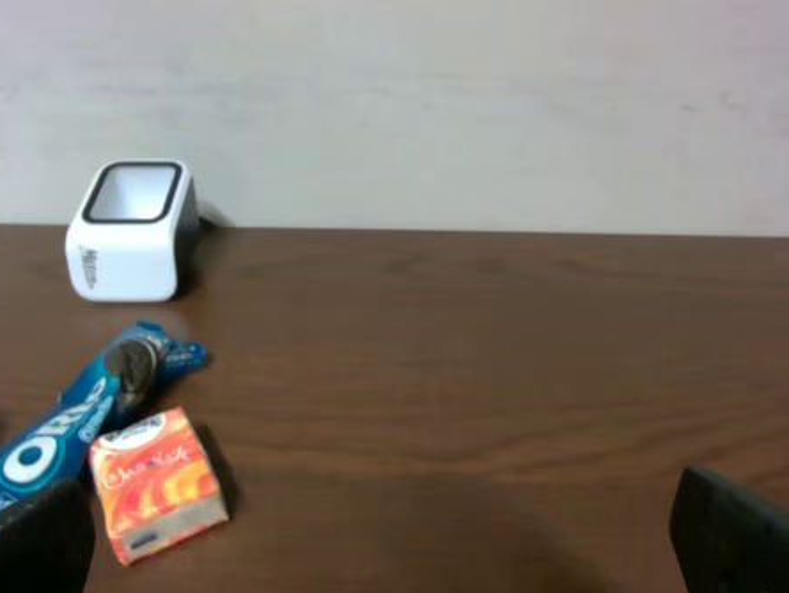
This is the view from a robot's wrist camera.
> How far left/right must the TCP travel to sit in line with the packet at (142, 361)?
left: 5.7 inches
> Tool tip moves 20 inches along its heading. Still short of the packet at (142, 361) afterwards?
no
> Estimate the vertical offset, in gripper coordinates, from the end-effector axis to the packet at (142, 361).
down: 4.0 inches
